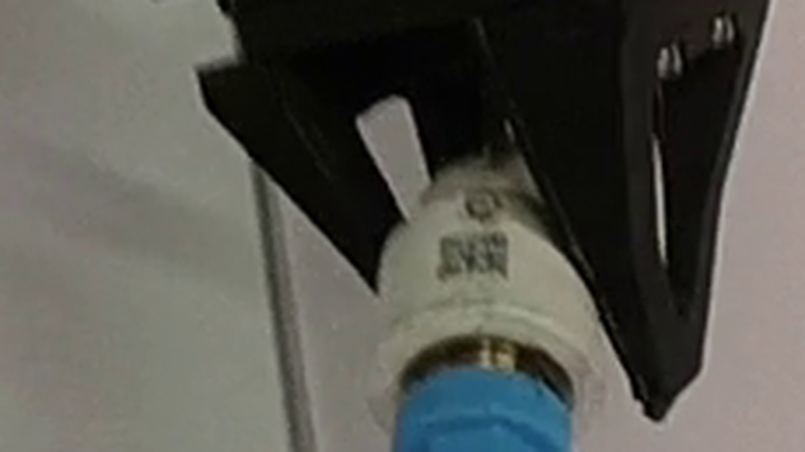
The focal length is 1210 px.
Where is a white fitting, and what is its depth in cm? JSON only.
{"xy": [477, 264], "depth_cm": 18.1}
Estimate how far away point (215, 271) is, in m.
0.578
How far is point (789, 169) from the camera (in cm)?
53.1
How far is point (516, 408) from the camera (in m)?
0.170
